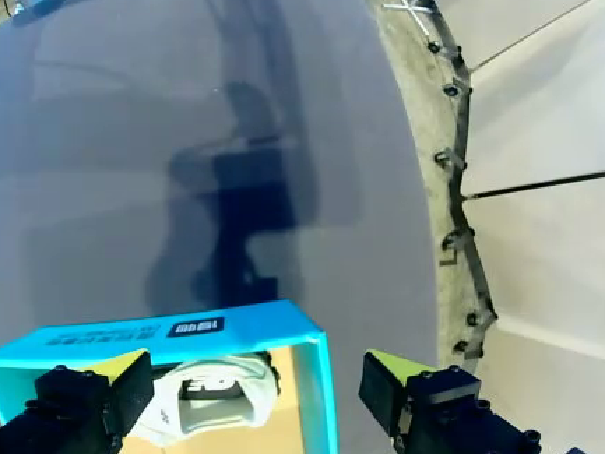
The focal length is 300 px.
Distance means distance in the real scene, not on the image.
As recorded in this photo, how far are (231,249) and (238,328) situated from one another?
0.389ft

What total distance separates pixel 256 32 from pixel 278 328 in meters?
0.410

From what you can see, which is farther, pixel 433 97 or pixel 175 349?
pixel 433 97

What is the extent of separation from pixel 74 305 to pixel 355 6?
0.665 meters

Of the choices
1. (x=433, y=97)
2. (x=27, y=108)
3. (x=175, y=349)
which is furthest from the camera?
(x=433, y=97)

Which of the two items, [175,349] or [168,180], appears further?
[168,180]

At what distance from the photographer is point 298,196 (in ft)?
1.232

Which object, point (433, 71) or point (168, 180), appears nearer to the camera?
point (168, 180)

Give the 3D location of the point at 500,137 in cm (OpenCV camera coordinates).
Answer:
(89.2, -39.9, 105.2)

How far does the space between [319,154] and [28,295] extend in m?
0.461

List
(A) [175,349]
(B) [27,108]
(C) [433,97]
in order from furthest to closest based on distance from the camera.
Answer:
(C) [433,97] → (B) [27,108] → (A) [175,349]

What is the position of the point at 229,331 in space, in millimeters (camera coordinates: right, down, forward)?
(-64, 95, 250)

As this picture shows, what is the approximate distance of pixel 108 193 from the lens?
0.316 meters

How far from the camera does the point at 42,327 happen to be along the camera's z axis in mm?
275

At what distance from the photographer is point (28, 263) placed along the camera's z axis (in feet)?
0.909

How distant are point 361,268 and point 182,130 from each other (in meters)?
0.298

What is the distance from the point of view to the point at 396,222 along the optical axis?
0.409 meters

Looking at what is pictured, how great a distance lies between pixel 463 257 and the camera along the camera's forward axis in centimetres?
137.2

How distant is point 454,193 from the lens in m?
1.376

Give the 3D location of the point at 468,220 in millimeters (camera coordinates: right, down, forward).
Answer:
(803, -43, 1260)

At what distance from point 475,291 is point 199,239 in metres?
1.540

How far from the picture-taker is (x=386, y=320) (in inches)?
15.68

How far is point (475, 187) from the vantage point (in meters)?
1.156
